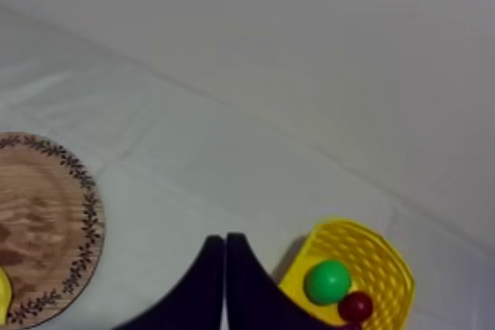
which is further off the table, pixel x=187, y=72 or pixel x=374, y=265 pixel x=374, y=265
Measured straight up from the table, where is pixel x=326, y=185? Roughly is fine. 0 mm
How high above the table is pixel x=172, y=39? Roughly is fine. 70 mm
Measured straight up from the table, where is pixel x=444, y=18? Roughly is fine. 310 mm
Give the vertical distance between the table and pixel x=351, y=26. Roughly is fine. 227 mm
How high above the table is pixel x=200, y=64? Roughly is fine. 47 mm
